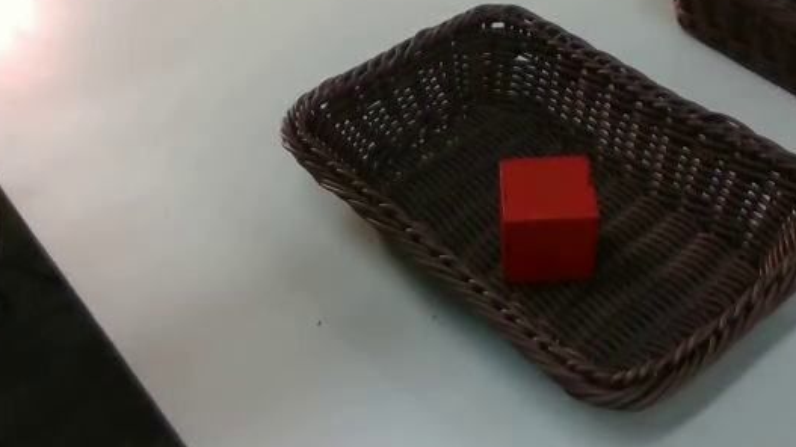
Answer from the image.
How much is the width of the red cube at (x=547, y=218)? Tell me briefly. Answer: 5.0cm
